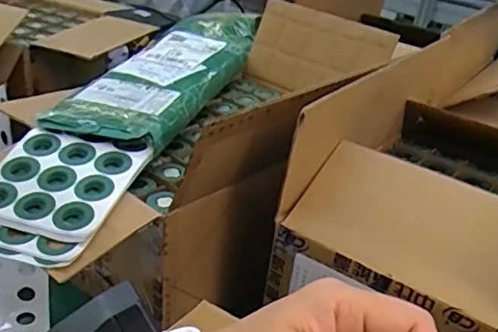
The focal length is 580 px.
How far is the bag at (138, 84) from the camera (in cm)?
65.3
